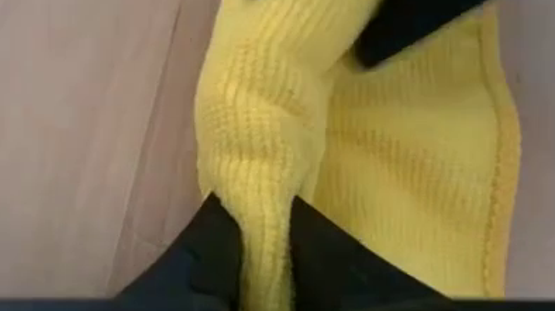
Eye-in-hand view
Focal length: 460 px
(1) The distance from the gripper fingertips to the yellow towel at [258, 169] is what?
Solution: About 2.5 cm straight-line.
